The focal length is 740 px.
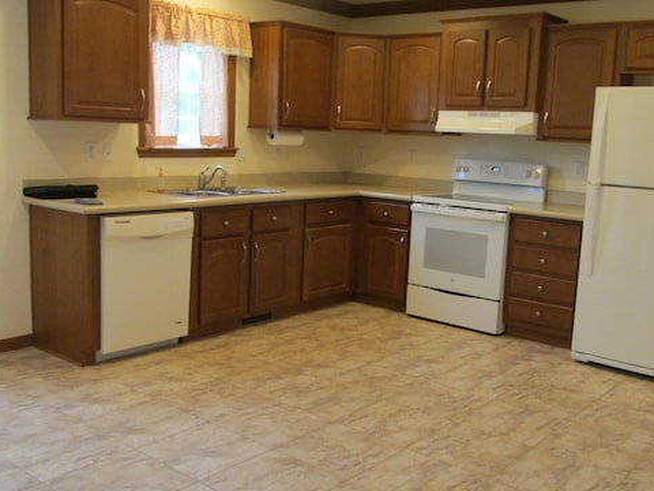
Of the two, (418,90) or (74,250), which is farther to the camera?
(418,90)

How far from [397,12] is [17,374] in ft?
13.5

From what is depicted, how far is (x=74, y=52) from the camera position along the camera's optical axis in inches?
160

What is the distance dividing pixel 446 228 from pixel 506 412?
1825 millimetres

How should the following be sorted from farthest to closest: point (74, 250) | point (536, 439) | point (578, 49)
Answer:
point (578, 49) → point (74, 250) → point (536, 439)

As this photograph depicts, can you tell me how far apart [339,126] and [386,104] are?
407mm

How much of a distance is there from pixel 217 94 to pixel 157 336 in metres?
1.94

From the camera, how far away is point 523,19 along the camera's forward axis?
501cm

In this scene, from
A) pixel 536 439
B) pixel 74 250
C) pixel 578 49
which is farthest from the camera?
pixel 578 49

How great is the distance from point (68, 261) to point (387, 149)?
3091mm

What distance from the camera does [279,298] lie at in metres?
5.23

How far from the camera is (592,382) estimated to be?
4200 millimetres

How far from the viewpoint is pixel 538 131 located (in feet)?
16.7

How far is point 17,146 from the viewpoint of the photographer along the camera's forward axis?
4.25 meters

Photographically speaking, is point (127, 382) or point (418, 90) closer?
point (127, 382)

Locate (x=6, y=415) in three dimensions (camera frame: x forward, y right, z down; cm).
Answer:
(340, -146, 77)

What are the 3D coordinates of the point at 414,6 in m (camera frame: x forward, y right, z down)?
(6.04, 0.72, -1.96)

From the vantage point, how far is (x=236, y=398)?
12.2 feet

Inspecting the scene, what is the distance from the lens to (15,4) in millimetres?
4146

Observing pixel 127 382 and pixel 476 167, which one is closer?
pixel 127 382

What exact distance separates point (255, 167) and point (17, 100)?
1973 mm

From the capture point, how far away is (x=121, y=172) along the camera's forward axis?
15.9 ft

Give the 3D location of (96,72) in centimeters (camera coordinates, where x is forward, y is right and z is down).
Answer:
(418, -130, -97)
